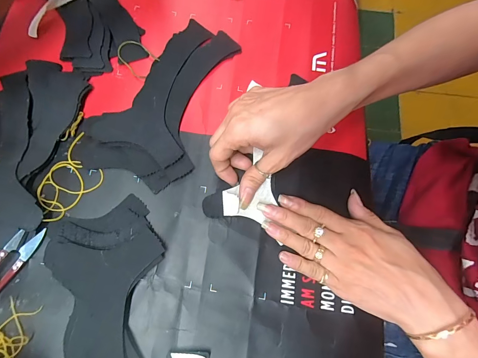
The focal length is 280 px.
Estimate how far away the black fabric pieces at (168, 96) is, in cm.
31.4
